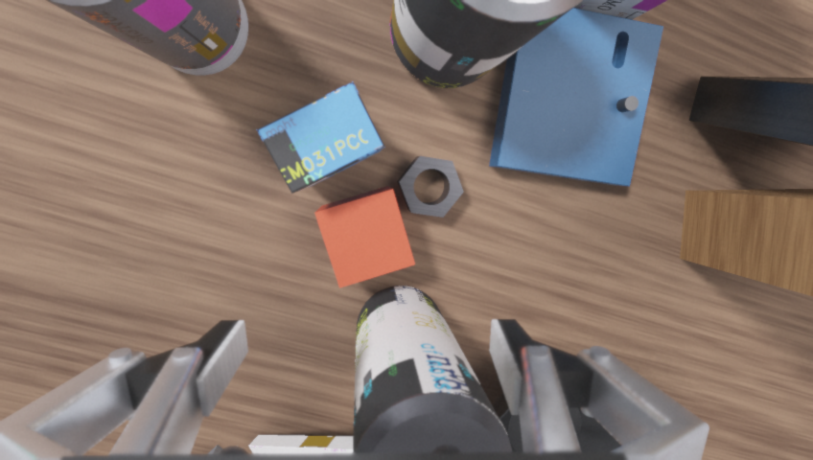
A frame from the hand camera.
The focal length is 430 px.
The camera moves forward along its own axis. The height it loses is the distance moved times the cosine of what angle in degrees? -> 10
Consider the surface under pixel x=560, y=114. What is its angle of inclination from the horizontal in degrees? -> 0
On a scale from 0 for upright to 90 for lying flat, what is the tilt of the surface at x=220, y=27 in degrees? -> 0
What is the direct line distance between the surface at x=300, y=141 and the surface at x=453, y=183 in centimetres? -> 9.5
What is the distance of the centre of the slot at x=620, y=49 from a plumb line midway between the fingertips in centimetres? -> 18.4
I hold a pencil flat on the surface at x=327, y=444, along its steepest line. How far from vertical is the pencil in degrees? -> 1
